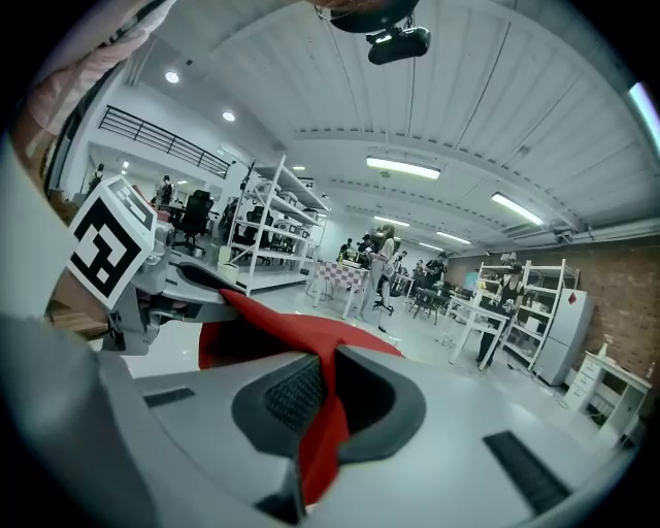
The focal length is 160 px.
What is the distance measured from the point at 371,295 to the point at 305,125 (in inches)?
130.22

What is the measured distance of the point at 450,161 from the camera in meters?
2.083

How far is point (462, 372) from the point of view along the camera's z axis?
53.71 inches

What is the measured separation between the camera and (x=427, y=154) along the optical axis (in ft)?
7.114

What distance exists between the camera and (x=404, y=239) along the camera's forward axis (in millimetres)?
4724

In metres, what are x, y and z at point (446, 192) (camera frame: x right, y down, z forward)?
(2.789, -1.831, 3.107)

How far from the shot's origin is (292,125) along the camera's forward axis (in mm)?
2295

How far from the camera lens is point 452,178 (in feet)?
8.285

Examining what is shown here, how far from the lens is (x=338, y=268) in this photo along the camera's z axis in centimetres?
240.8

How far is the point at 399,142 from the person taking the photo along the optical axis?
83.02 inches

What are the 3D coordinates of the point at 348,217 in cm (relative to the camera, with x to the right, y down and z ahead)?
(50.7, -158.3, 479.4)

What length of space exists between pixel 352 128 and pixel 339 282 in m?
2.623

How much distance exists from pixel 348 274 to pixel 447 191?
3.256m

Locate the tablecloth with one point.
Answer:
(322, 423)

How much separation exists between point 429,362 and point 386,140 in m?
3.352
